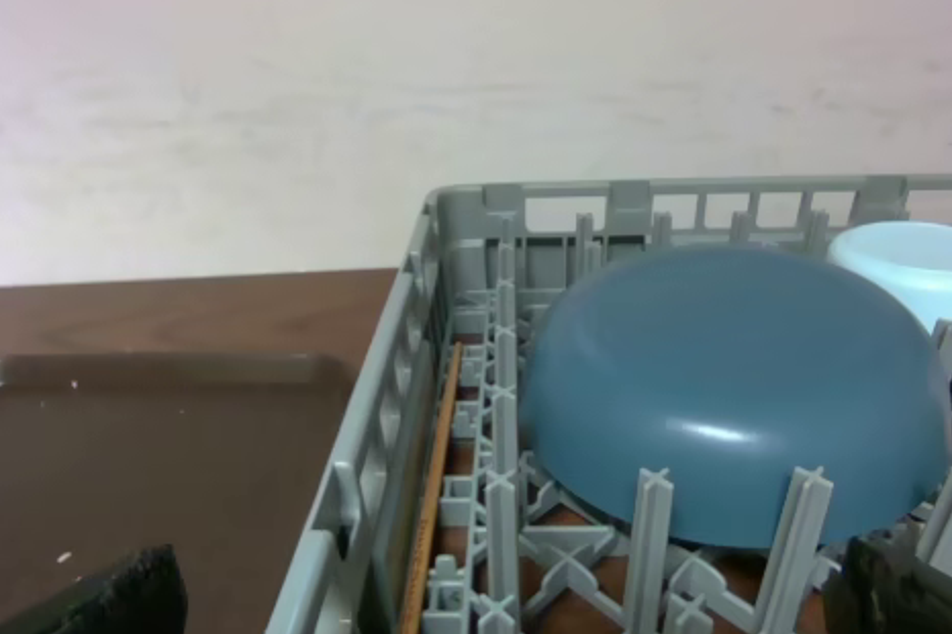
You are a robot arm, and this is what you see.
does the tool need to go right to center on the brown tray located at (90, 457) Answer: no
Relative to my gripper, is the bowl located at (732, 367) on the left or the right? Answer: right
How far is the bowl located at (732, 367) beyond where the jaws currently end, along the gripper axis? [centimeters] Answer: 17.1
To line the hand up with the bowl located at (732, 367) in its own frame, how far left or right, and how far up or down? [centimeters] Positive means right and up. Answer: 9.5, -4.5
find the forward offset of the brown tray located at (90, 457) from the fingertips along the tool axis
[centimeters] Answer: 25.4
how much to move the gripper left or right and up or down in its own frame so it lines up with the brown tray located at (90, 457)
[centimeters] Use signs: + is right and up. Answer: -24.1, -14.4
